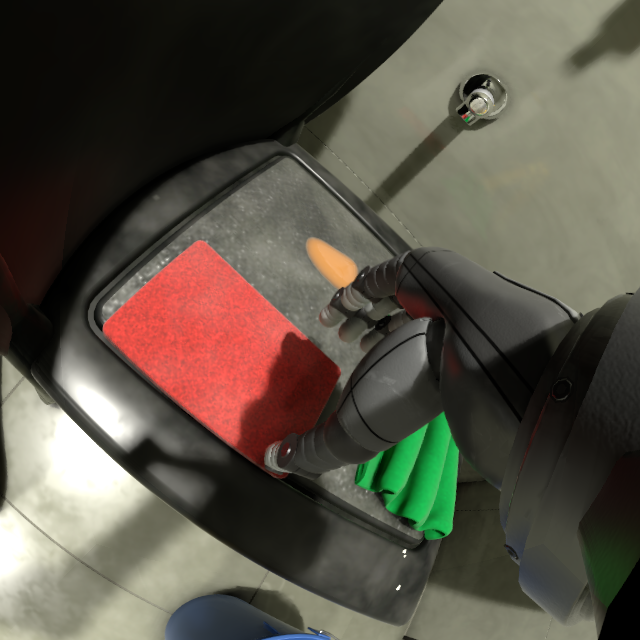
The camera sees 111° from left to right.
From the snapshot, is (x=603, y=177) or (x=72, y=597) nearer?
(x=603, y=177)

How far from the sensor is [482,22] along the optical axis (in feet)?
0.768

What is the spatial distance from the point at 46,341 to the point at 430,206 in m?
0.462

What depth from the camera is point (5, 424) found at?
1.202 feet

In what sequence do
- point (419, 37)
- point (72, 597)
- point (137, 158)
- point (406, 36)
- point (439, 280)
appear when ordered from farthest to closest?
point (72, 597), point (419, 37), point (406, 36), point (137, 158), point (439, 280)

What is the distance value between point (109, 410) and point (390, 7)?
365 millimetres

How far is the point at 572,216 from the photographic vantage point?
0.338 m

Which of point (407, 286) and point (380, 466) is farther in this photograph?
point (380, 466)

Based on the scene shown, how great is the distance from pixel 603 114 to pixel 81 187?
19.55 inches

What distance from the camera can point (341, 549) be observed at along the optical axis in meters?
0.206

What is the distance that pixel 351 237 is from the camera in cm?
34.2

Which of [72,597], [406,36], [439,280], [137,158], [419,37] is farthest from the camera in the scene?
[72,597]

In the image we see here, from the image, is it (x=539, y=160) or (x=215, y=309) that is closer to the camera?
(x=215, y=309)

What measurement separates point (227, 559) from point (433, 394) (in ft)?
2.162

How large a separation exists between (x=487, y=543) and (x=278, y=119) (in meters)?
1.073

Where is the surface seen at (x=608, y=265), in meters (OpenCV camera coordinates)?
(0.418, -0.079, 0.347)

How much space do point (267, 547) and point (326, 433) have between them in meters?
0.147

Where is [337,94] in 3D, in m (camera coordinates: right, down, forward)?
(0.018, -0.238, 0.293)

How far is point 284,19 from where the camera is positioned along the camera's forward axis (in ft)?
0.503

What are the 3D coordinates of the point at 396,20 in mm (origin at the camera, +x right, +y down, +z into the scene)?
(69, -268, 205)

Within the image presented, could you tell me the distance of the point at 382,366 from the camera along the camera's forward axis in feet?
0.259

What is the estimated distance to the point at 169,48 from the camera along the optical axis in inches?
4.12

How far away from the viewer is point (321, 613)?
21.71 inches
